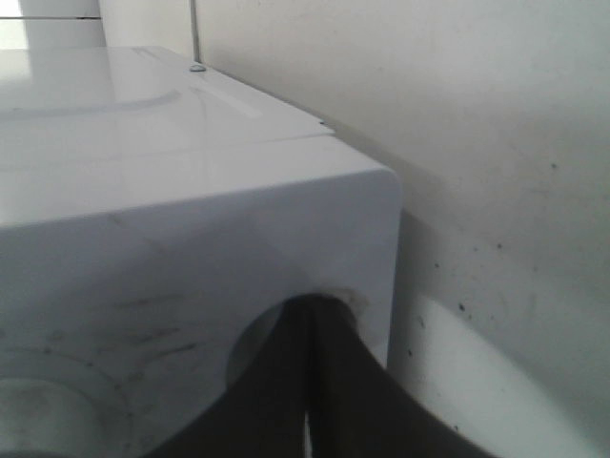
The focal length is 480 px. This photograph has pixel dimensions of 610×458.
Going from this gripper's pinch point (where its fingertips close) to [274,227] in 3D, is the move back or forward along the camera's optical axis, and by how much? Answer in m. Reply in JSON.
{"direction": "back", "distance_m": 0.019}

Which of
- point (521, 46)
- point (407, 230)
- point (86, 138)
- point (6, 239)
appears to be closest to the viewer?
point (6, 239)

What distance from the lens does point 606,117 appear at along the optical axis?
0.284 feet

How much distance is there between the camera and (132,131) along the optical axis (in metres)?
0.130

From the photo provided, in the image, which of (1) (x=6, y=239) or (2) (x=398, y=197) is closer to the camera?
(1) (x=6, y=239)

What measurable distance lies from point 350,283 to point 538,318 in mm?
43

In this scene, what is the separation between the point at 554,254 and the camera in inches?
3.98

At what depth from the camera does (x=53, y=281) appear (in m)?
0.084

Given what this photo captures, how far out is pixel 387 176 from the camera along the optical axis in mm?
112

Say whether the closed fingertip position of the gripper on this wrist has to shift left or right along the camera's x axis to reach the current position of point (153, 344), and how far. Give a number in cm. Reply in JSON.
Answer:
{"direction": "left", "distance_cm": 3.1}

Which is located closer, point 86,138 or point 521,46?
point 521,46

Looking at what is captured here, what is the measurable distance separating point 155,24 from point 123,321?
0.387 metres

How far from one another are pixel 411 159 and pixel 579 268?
0.056 meters

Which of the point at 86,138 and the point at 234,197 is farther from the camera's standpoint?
the point at 86,138

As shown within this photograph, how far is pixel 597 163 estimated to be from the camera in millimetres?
90

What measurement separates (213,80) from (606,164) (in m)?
0.168

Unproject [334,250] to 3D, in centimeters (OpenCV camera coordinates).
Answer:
(0.7, 0.9, 11.1)

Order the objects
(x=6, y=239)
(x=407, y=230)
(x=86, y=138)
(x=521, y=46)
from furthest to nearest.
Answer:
(x=407, y=230) > (x=86, y=138) > (x=521, y=46) > (x=6, y=239)

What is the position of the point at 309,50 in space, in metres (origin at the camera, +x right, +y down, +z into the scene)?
(0.002, -0.062, 0.184)

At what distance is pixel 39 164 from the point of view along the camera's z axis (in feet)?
0.339

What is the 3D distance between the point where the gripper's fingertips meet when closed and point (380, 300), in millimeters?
21

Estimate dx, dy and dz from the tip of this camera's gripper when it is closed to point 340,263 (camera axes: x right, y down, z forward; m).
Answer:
(0.008, -0.019, -0.007)

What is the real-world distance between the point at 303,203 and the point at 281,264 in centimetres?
1.5

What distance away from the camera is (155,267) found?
0.092 m

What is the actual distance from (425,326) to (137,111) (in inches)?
4.40

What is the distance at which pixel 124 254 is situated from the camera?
0.289 feet

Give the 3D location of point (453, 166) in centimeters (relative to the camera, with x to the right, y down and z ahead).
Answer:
(3.8, -1.1, 12.4)
